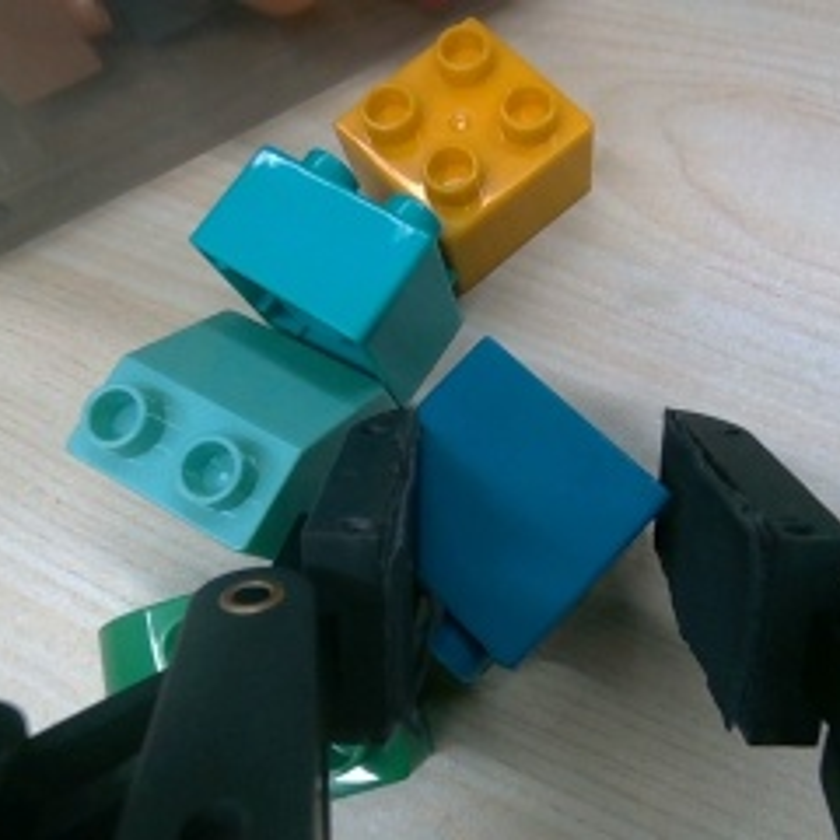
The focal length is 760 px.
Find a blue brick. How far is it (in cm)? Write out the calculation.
Pixel: (526, 502)
Endpoints: (426, 584), (578, 414)
Size in pixels = √((578 − 426)² + (584 − 414)²) = 228 px
Real size ≈ 2.7 cm
Depth = focal length × real size ÷ size in pixels = 760 × 2.7 ÷ 228 = 9.0 cm
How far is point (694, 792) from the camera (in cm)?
11.3
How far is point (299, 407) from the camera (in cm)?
11.0
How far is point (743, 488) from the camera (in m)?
0.077
